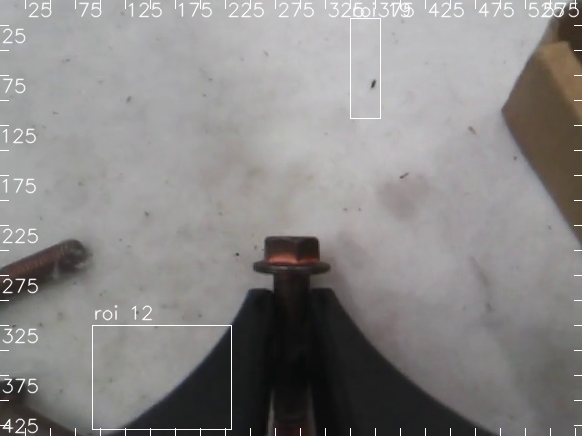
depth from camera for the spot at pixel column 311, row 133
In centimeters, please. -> 13.6
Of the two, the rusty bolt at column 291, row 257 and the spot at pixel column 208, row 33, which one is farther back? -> spot at pixel column 208, row 33
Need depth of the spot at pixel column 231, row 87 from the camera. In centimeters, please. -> 14.3
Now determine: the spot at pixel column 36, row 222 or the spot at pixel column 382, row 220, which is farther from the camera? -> spot at pixel column 36, row 222
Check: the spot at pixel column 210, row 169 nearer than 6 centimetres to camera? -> No
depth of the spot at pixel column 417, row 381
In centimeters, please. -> 12.0
